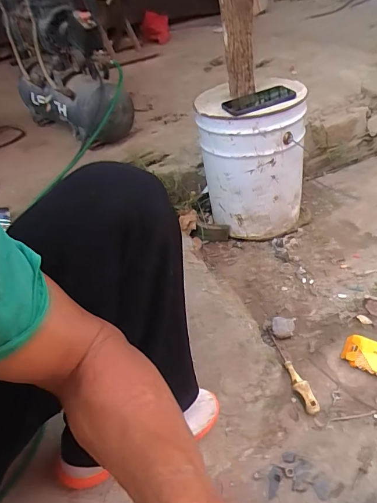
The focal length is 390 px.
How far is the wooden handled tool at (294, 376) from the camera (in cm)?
81.4
